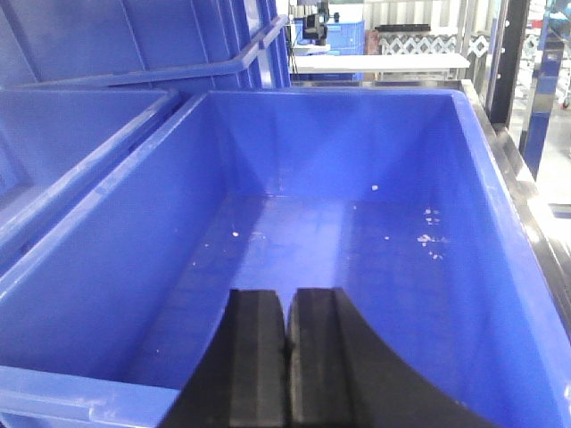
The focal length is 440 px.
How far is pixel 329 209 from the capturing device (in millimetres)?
642

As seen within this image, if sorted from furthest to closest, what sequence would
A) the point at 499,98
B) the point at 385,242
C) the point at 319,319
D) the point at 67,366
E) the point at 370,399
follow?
the point at 499,98 → the point at 385,242 → the point at 67,366 → the point at 319,319 → the point at 370,399

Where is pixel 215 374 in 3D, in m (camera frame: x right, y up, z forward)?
(-0.013, -0.032, 0.081)

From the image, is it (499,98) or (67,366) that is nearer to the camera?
(67,366)

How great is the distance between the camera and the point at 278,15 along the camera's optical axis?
83.9cm

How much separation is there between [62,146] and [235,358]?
0.710 metres

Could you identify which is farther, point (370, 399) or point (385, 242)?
point (385, 242)

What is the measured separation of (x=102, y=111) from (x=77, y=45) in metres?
0.096

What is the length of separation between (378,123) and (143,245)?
13.55 inches

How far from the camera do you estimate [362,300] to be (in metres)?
0.489

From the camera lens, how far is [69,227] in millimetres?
358

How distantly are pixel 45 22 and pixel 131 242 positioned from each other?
0.400 meters

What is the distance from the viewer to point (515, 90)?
866 mm

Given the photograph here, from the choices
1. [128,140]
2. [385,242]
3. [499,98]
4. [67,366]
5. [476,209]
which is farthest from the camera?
[499,98]

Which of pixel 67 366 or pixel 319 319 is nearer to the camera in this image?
pixel 319 319

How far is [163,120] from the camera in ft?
1.942

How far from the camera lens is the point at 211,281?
52.9 cm

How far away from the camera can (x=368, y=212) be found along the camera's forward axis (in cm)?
62.9

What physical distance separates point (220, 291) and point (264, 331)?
435 mm

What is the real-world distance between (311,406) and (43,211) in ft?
1.230

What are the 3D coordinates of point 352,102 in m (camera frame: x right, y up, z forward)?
(0.091, 0.128, 0.592)

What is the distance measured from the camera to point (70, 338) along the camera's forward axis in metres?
0.352

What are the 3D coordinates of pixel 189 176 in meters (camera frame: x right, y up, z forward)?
(-0.120, 0.028, 0.557)
